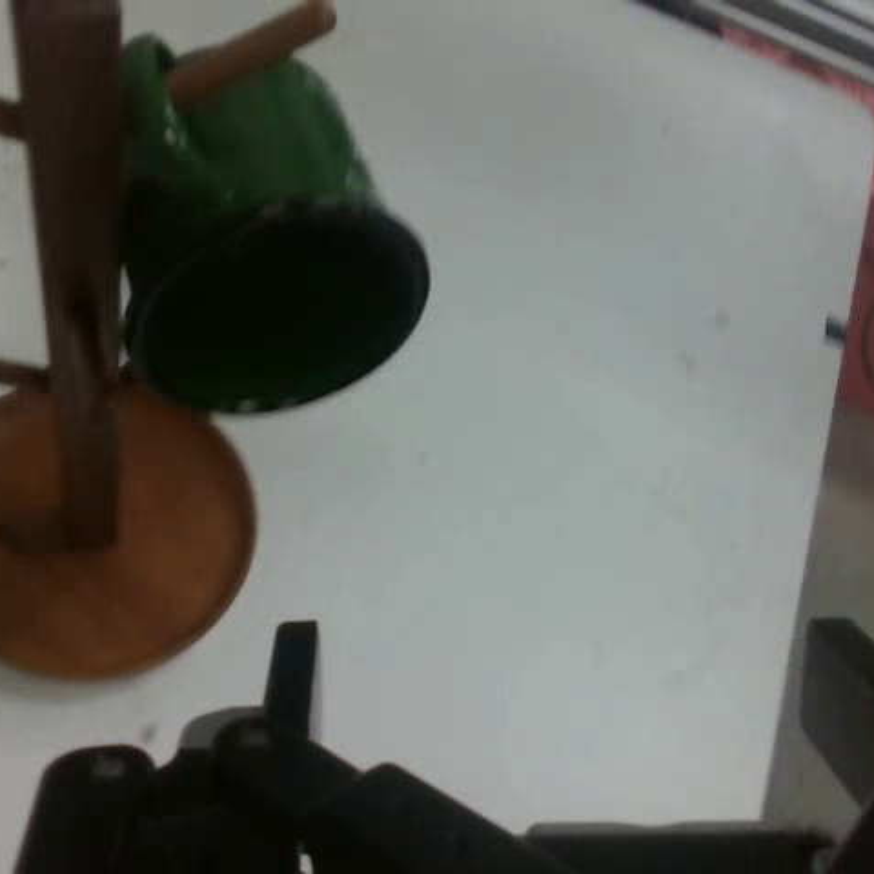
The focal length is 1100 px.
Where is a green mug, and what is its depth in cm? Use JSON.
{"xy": [275, 281], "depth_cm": 36.1}
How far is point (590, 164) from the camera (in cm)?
69.6
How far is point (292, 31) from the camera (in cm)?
27.7
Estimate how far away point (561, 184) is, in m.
0.68
